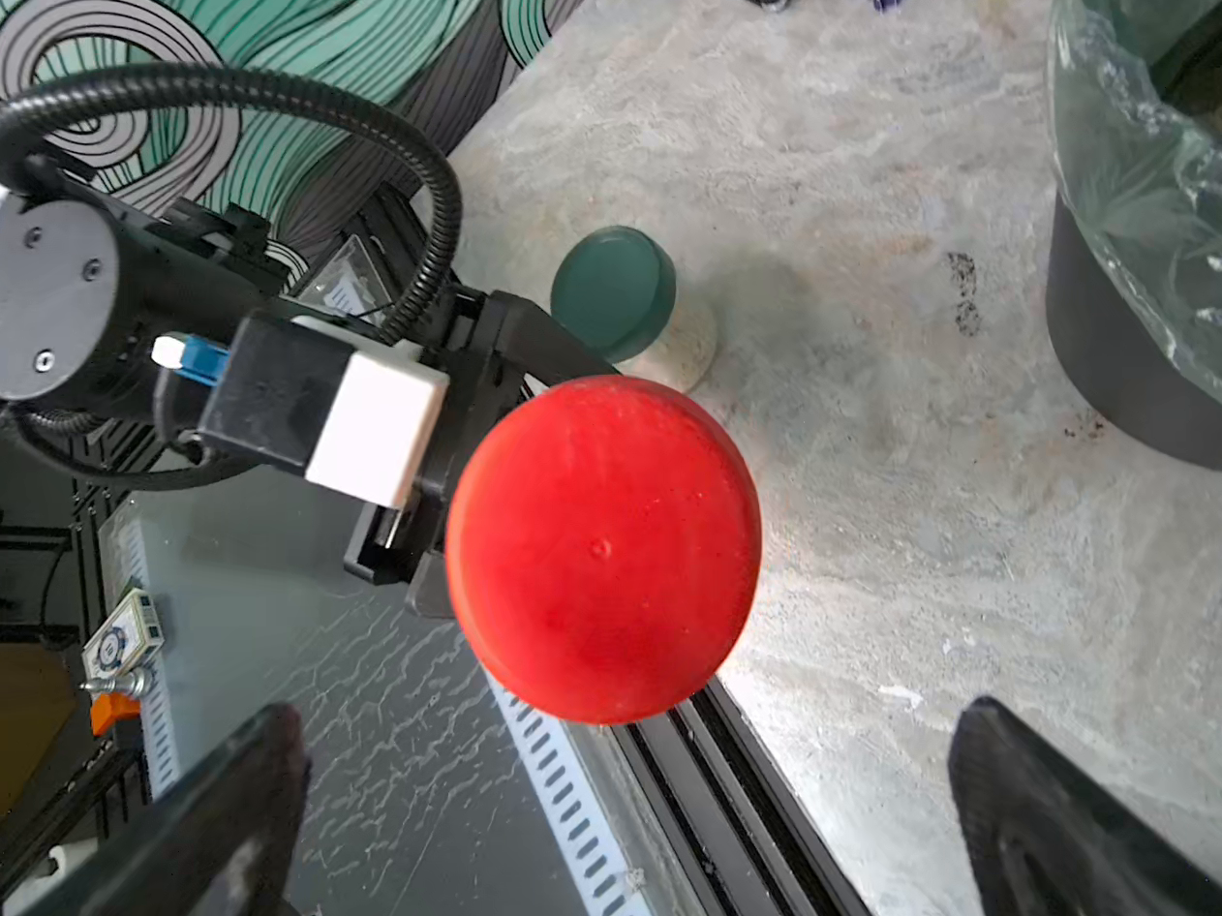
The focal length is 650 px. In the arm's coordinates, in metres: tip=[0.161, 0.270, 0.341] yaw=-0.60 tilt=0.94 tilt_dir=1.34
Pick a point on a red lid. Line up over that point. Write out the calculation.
Red lid: pixel (606, 542)
Spot straight below the gripper: (876, 677)
Error right in the image ≈ -0.011 m
Error up in the image ≈ 0.028 m
Image right, in the arm's axes = (cos(yaw), sin(yaw)) = (cos(-0.60), sin(-0.60)) = (0.825, -0.565)
Image up, in the arm's axes = (-sin(yaw), cos(yaw)) = (0.565, 0.825)
Move = error right × image right + error up × image up = -0.011 × (0.825, -0.565) + 0.028 × (0.565, 0.825) = (0.007, 0.029) m
Goal = tip + move = (0.161, 0.270) + (0.007, 0.029) = (0.168, 0.299) m
Distance to move = √(0.007² + 0.029²) = 0.030 m
Lined up to begin with (within 0.02 m)? 0.030 ≥ 0.02, so no
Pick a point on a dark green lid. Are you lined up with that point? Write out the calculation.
Dark green lid: pixel (612, 288)
Spot straight below the gripper: (876, 677)
Error right in the image ≈ -0.115 m
Error up in the image ≈ 0.209 m
Image right, in the arm's axes = (cos(yaw), sin(yaw)) = (cos(-0.60), sin(-0.60)) = (0.825, -0.565)
Image up, in the arm's axes = (-sin(yaw), cos(yaw)) = (0.565, 0.825)
Move = error right × image right + error up × image up = -0.115 × (0.825, -0.565) + 0.209 × (0.565, 0.825) = (0.023, 0.237) m
Goal = tip + move = (0.161, 0.270) + (0.023, 0.237) = (0.184, 0.507) m
Distance to move = √(0.023² + 0.237²) = 0.238 m
Lined up (within 0.02 m)? 0.238 ≥ 0.02, so no
